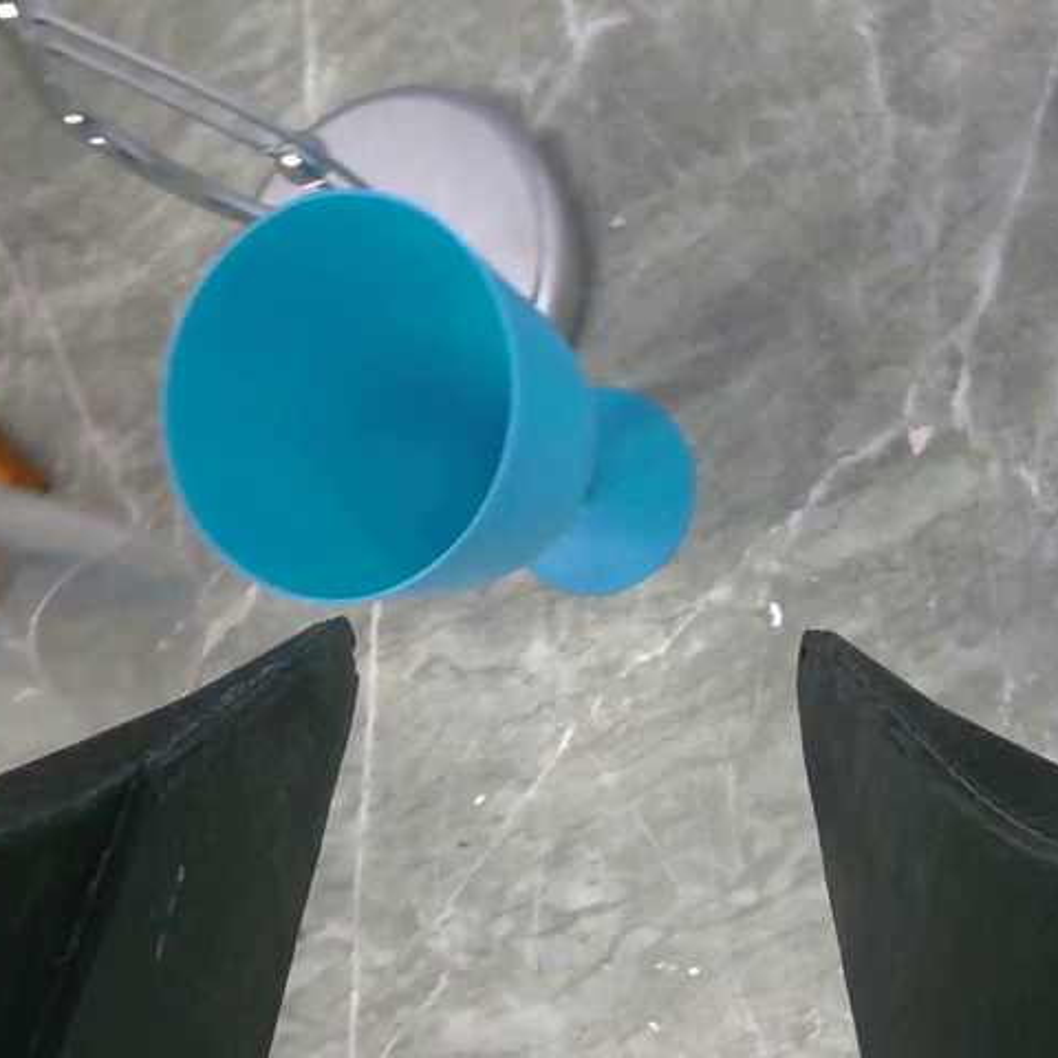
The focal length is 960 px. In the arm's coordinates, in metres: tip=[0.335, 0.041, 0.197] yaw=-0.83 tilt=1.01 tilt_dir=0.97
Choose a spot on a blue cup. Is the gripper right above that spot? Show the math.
Blue cup: at (406, 461)
Spot straight below the gripper: (785, 630)
Error right in the picture ≈ -0.084 m
Error up in the picture ≈ 0.047 m
Picture right, in the arm's axes = (cos(yaw), sin(yaw)) = (cos(-0.83), sin(-0.83)) = (0.675, -0.738)
Picture up, in the arm's axes = (-sin(yaw), cos(yaw)) = (0.738, 0.675)
Move = error right × picture right + error up × picture up = -0.084 × (0.675, -0.738) + 0.047 × (0.738, 0.675) = (-0.022, 0.094) m
Goal = tip + move = (0.335, 0.041) + (-0.022, 0.094) = (0.313, 0.135) m
Distance to move = √((-0.022)² + 0.094²) = 0.097 m
Lined up (within 0.02 m)? 0.097 ≥ 0.02, so no
